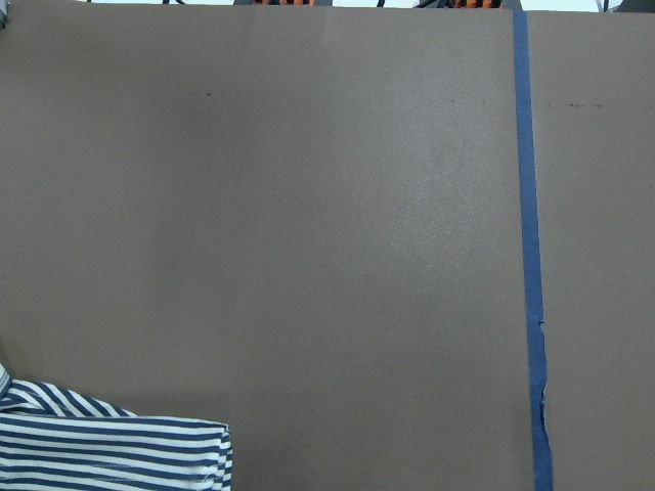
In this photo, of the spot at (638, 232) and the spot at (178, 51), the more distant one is the spot at (178, 51).
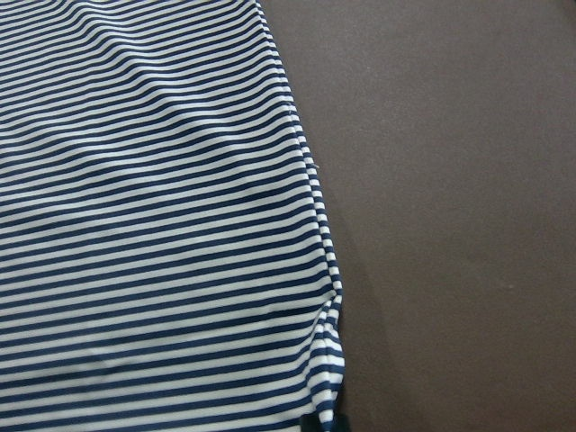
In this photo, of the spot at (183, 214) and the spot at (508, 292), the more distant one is the spot at (183, 214).
